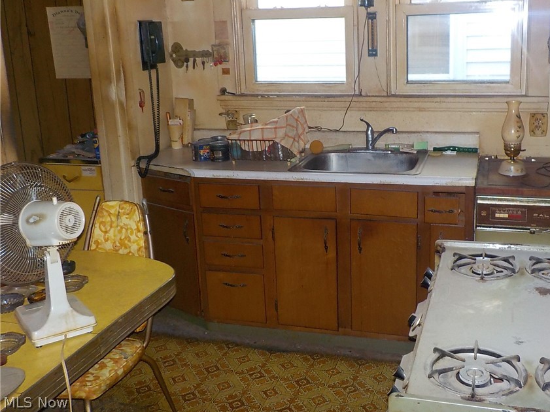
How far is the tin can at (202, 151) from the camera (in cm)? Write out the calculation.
Opposite edges: (201, 138), (201, 161)
Physical size ~ 12.7 cm
Size in the image = 161 - 138 = 23 px
Focal length ~ 580 px
Distance from the camera = focal length * physical size / size in the image = 580 * 12.7 / 23 = 320.3 cm
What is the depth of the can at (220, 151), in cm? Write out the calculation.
Opposite edges: (219, 140), (219, 161)
Physical size ~ 11.5 cm
Size in the image = 161 - 140 = 21 px
Distance from the camera = focal length * physical size / size in the image = 580 * 11.5 / 21 = 317.6 cm
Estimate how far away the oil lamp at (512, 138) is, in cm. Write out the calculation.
Opposite edges: (509, 100), (512, 177)
Physical size ~ 36.3 cm
Size in the image = sqrt((512 - 509)**2 + (177 - 100)**2) = 77 px
Distance from the camera = focal length * physical size / size in the image = 580 * 36.3 / 77 = 273.4 cm
